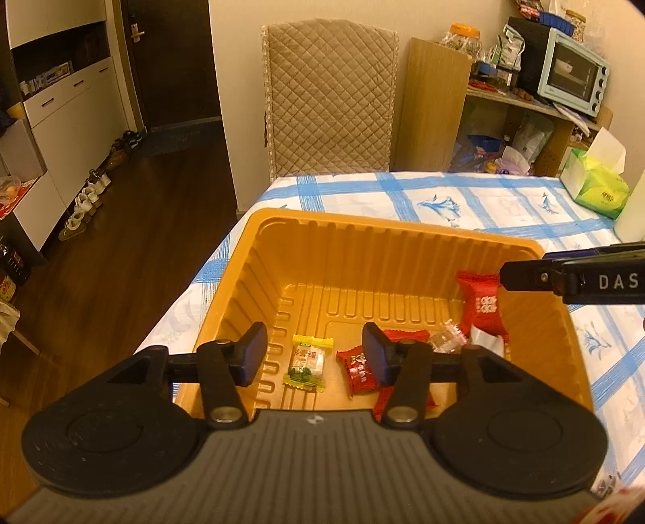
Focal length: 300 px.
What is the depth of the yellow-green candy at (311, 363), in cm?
21.4
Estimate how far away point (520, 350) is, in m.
0.209
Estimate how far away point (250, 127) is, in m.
1.107
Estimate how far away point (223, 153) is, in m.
2.021
